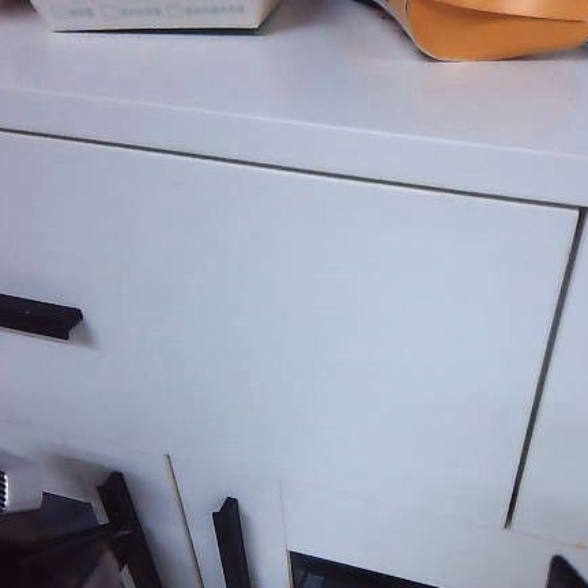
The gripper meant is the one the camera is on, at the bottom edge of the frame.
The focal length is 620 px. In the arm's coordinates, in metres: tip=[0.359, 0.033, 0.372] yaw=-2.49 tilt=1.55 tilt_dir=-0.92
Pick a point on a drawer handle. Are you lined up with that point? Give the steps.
Drawer handle: at (12, 311)
Where the gripper would land if lowered vertically: (329, 565)
Gap right in the picture ≈ -0.176 m
Gap up in the picture ≈ 0.192 m
Picture right, in the arm's axes = (cos(yaw), sin(yaw)) = (cos(-2.49), sin(-2.49)) = (-0.795, -0.606)
Picture up, in the arm's axes = (-sin(yaw), cos(yaw)) = (0.606, -0.795)
Move = gap right × picture right + gap up × picture up = -0.176 × (-0.795, -0.606) + 0.192 × (0.606, -0.795) = (0.256, -0.046) m
Target = tip + move = (0.359, 0.033) + (0.256, -0.046) = (0.615, -0.013) m
Length of the move = √(0.256² + (-0.046)²) = 0.260 m
Lined up (within 0.02 m)? 0.260 ≥ 0.02, so no
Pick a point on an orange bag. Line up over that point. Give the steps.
Orange bag: at (502, 25)
Where the gripper would land if lowered vertically: (329, 565)
Gap right in the picture ≈ 0.055 m
Gap up in the picture ≈ 0.246 m
Picture right, in the arm's axes = (cos(yaw), sin(yaw)) = (cos(-2.49), sin(-2.49)) = (-0.795, -0.606)
Picture up, in the arm's axes = (-sin(yaw), cos(yaw)) = (0.606, -0.795)
Move = gap right × picture right + gap up × picture up = 0.055 × (-0.795, -0.606) + 0.246 × (0.606, -0.795) = (0.105, -0.229) m
Target = tip + move = (0.359, 0.033) + (0.105, -0.229) = (0.464, -0.196) m
Length of the move = √(0.105² + (-0.229)²) = 0.252 m
Already lined up (within 0.02 m)? 0.252 ≥ 0.02, so no
